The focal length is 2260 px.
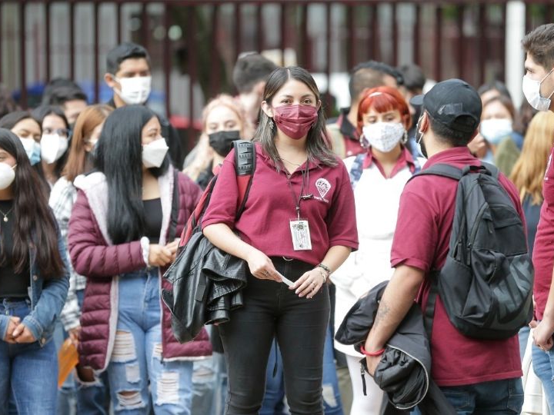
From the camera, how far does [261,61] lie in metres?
17.5

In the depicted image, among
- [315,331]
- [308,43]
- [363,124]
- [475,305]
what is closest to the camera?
[475,305]

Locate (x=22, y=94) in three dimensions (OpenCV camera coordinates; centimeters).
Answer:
(-225, -100, 2001)

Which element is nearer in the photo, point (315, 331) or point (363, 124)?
point (315, 331)

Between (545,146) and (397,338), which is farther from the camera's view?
(545,146)

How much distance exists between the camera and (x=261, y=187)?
34.9 feet

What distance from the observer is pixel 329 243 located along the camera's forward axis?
11.0 m

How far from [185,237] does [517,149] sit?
20.1 ft

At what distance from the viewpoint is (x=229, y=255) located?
10.5m

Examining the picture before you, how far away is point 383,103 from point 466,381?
475cm

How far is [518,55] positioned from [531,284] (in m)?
14.7

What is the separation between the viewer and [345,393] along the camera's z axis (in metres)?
14.7

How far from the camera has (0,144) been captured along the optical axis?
40.3 feet

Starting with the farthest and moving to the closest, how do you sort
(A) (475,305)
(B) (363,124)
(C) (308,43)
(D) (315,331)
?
(C) (308,43), (B) (363,124), (D) (315,331), (A) (475,305)

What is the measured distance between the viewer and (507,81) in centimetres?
2219

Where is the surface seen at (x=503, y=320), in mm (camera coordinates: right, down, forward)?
(900, 451, 8978)

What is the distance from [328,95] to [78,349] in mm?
7152

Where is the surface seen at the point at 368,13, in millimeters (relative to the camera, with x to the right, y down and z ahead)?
(836, -1780, 20720)

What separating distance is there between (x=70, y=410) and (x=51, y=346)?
3.16 metres

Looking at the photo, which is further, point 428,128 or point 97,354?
point 97,354

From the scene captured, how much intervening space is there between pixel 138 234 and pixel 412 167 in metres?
1.73

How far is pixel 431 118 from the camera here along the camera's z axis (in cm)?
952

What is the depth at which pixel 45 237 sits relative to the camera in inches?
483
